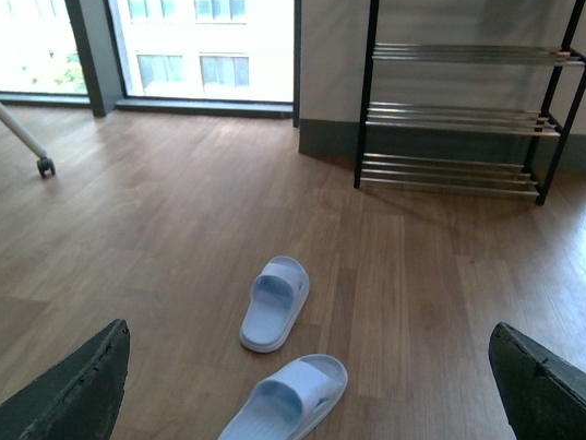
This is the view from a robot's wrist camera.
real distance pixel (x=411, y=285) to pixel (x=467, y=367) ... 215 mm.
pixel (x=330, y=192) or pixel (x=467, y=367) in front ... Pixel (x=467, y=367).
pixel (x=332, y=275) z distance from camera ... 921 mm.
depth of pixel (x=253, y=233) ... 1067 mm.
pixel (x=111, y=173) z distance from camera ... 1353 mm.
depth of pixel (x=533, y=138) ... 1334 mm.
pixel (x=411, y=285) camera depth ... 901 mm.
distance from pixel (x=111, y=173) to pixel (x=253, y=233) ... 583 mm.
